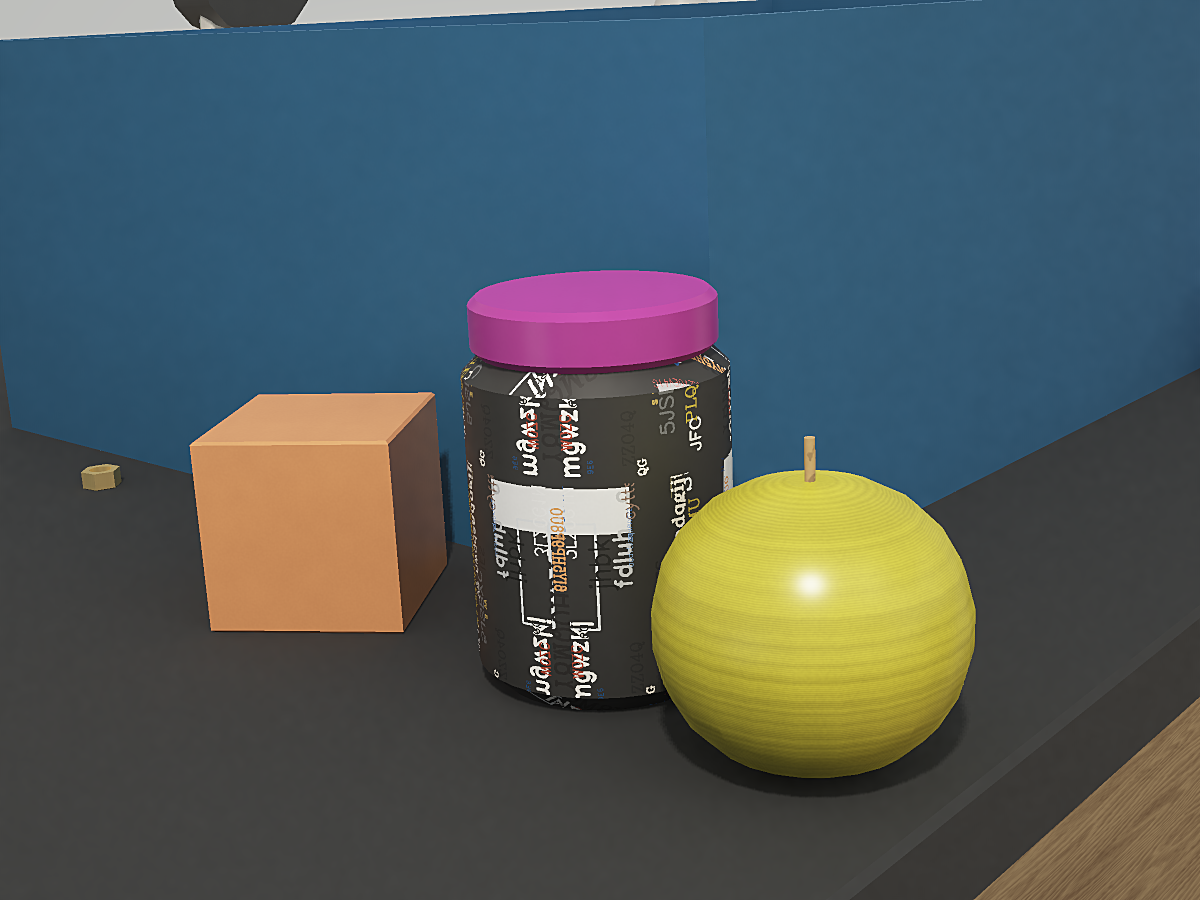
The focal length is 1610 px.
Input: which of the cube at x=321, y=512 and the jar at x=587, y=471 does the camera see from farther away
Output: the cube
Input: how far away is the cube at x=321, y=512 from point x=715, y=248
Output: about 14 centimeters
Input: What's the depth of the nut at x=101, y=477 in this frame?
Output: about 63 centimeters
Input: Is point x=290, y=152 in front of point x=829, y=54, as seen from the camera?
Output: no
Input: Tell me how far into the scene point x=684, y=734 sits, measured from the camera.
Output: about 40 centimeters
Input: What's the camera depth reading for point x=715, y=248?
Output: about 45 centimeters
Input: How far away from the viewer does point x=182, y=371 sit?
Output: about 63 centimeters
